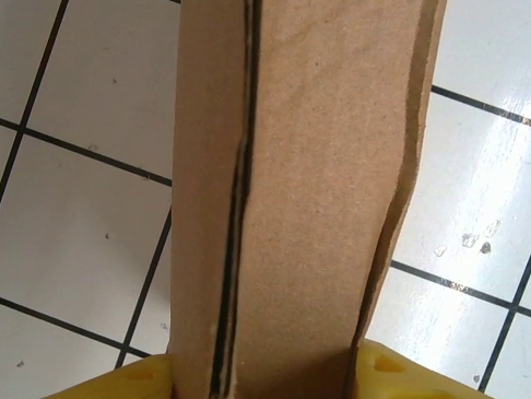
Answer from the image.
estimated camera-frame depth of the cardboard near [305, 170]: 2.8 inches
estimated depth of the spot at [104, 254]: 9.7 inches
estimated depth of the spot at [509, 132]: 9.7 inches
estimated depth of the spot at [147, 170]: 9.7 inches
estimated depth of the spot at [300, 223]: 2.8 inches
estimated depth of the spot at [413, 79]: 2.9 inches
